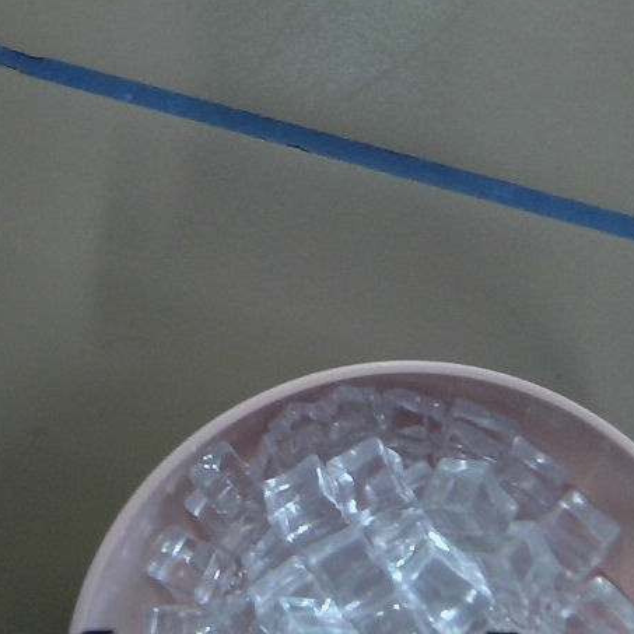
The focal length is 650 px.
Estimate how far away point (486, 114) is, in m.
0.28
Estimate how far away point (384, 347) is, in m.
0.28
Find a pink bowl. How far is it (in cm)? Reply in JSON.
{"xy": [610, 469], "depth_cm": 20.8}
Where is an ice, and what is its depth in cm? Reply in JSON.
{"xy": [465, 500], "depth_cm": 22.7}
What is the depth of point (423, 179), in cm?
28.4
